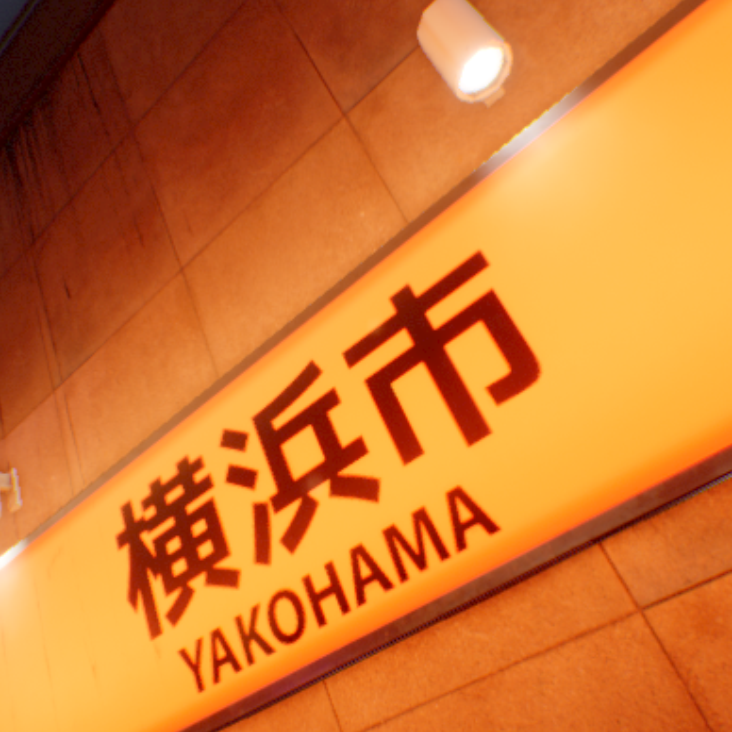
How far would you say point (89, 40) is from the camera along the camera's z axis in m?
5.57

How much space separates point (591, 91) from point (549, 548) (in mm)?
1914

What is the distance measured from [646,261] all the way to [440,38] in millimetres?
1401

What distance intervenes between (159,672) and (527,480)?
2.28 meters

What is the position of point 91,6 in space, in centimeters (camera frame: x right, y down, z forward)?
(-262, -341, 585)

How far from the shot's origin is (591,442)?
2.32m

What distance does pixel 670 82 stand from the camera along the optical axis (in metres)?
2.49

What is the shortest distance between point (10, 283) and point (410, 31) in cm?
408

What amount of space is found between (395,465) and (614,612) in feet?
3.44

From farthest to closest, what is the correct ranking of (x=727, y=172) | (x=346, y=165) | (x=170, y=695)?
(x=346, y=165) → (x=170, y=695) → (x=727, y=172)

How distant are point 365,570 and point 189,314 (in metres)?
2.17

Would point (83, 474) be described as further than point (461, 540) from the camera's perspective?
Yes

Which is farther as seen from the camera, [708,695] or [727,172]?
[727,172]

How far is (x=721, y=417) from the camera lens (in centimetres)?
212

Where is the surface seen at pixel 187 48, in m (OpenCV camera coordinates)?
(-1.37, -2.42, 4.70)

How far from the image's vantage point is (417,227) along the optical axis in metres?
2.97

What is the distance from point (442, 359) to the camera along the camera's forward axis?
2.73 m

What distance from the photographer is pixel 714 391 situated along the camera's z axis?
7.05 feet

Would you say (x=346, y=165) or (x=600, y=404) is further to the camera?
(x=346, y=165)

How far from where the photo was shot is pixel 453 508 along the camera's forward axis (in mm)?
2536

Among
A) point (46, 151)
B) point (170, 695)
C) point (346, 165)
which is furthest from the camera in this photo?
point (46, 151)

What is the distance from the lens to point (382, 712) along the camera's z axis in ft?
8.81

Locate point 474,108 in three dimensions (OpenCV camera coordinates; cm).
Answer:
(55, -132, 319)
